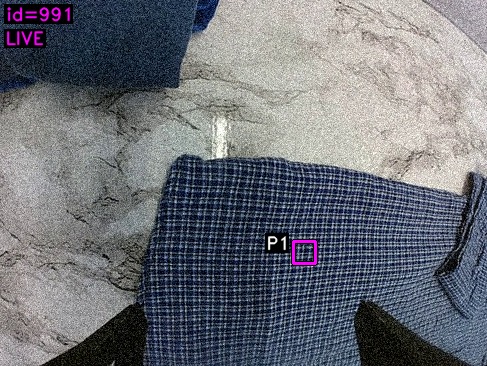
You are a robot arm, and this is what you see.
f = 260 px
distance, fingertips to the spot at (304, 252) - 9 cm.
